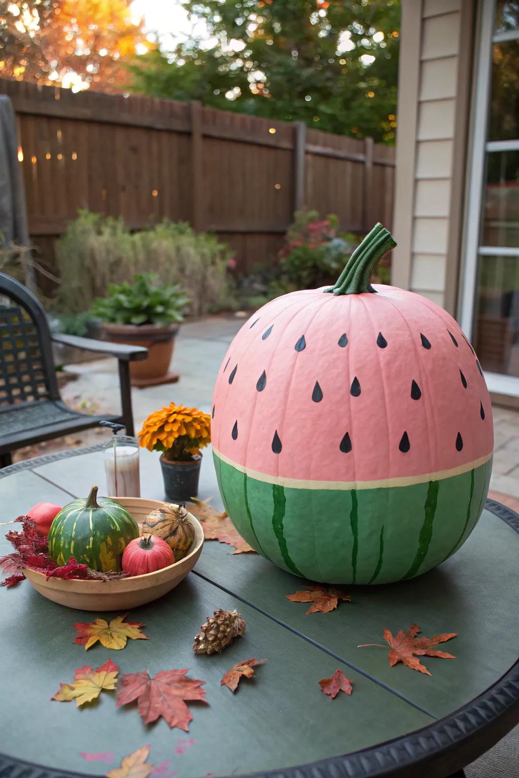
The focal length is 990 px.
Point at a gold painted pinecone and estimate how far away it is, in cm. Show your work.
Pixel: (219, 632)
Edge pixels: (194, 650), (241, 615)
Span in pixels = sqrt((241 - 194)^2 + (650 - 615)^2) = 59 px
Real span: about 7.4 cm
Depth = focal length * real span / span in pixels = 990 * 7.4 / 59 = 124.2 cm
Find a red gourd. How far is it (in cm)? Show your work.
Pixel: (146, 555)
Edge pixels: (122, 562), (170, 548)
Span in pixels = sqrt((170 - 122)^2 + (562 - 548)^2) = 50 px
Real span: about 6.7 cm
Depth = focal length * real span / span in pixels = 990 * 6.7 / 50 = 132.7 cm
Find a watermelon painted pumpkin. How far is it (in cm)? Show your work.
Pixel: (351, 429)
Edge pixels: (361, 582), (364, 239)
Span in pixels = sqrt((364 - 361)^2 + (582 - 239)^2) = 343 px
Real span: about 45.3 cm
Depth = focal length * real span / span in pixels = 990 * 45.3 / 343 = 130.7 cm
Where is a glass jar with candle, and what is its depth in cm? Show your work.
Pixel: (122, 466)
Edge pixels: (117, 425), (123, 496)
Span in pixels = sqrt((123 - 117)^2 + (496 - 425)^2) = 71 px
Real span: about 11.9 cm
Depth = focal length * real span / span in pixels = 990 * 11.9 / 71 = 165.9 cm
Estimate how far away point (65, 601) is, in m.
1.294
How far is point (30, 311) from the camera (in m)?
2.581
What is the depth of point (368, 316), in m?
1.333
